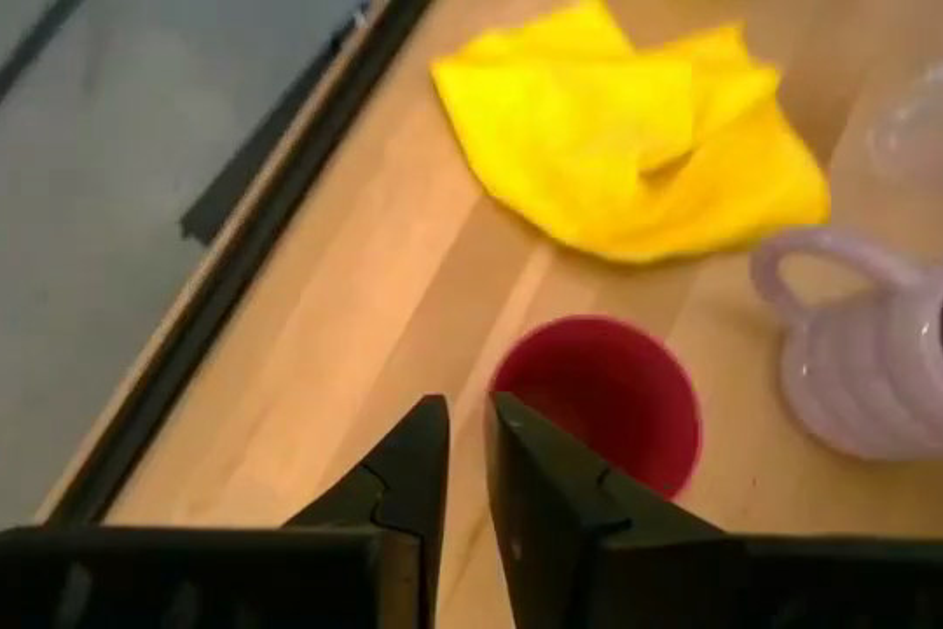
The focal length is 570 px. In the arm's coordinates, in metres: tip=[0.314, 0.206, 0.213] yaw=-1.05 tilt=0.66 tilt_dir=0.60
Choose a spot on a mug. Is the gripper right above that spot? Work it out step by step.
Mug: at (875, 359)
Going straight down, the gripper lands at: (460, 472)
Error right in the image ≈ 0.187 m
Error up in the image ≈ 0.045 m
Image right, in the arm's axes = (cos(yaw), sin(yaw)) = (cos(-1.05), sin(-1.05)) = (0.498, -0.867)
Image up, in the arm's axes = (-sin(yaw), cos(yaw)) = (0.867, 0.498)
Move = error right × image right + error up × image up = 0.187 × (0.498, -0.867) + 0.045 × (0.867, 0.498) = (0.132, -0.140) m
Goal = tip + move = (0.314, 0.206) + (0.132, -0.140) = (0.446, 0.066) m
Distance to move = √(0.132² + (-0.140)²) = 0.192 m
Lined up (within 0.02 m)? 0.192 ≥ 0.02, so no
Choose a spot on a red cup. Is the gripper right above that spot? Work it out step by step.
Red cup: at (589, 373)
Going straight down, the gripper lands at: (460, 472)
Error right in the image ≈ 0.055 m
Error up in the image ≈ 0.037 m
Image right, in the arm's axes = (cos(yaw), sin(yaw)) = (cos(-1.05), sin(-1.05)) = (0.498, -0.867)
Image up, in the arm's axes = (-sin(yaw), cos(yaw)) = (0.867, 0.498)
Move = error right × image right + error up × image up = 0.055 × (0.498, -0.867) + 0.037 × (0.867, 0.498) = (0.059, -0.029) m
Goal = tip + move = (0.314, 0.206) + (0.059, -0.029) = (0.373, 0.177) m
Distance to move = √(0.059² + (-0.029)²) = 0.066 m
Lined up (within 0.02 m)? 0.066 ≥ 0.02, so no
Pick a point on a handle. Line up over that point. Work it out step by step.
Handle: at (818, 241)
Going straight down, the gripper lands at: (460, 472)
Error right in the image ≈ 0.165 m
Error up in the image ≈ 0.098 m
Image right, in the arm's axes = (cos(yaw), sin(yaw)) = (cos(-1.05), sin(-1.05)) = (0.498, -0.867)
Image up, in the arm's axes = (-sin(yaw), cos(yaw)) = (0.867, 0.498)
Move = error right × image right + error up × image up = 0.165 × (0.498, -0.867) + 0.098 × (0.867, 0.498) = (0.167, -0.094) m
Goal = tip + move = (0.314, 0.206) + (0.167, -0.094) = (0.481, 0.112) m
Distance to move = √(0.167² + (-0.094)²) = 0.192 m
Lined up to begin with (within 0.02 m)? 0.192 ≥ 0.02, so no
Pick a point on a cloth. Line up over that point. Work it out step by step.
Cloth: at (634, 147)
Going straight down, the gripper lands at: (460, 472)
Error right in the image ≈ 0.100 m
Error up in the image ≈ 0.173 m
Image right, in the arm's axes = (cos(yaw), sin(yaw)) = (cos(-1.05), sin(-1.05)) = (0.498, -0.867)
Image up, in the arm's axes = (-sin(yaw), cos(yaw)) = (0.867, 0.498)
Move = error right × image right + error up × image up = 0.100 × (0.498, -0.867) + 0.173 × (0.867, 0.498) = (0.200, -0.001) m
Goal = tip + move = (0.314, 0.206) + (0.200, -0.001) = (0.514, 0.205) m
Distance to move = √(0.200² + (-0.001)²) = 0.200 m
Lined up to begin with (within 0.02 m)? 0.200 ≥ 0.02, so no
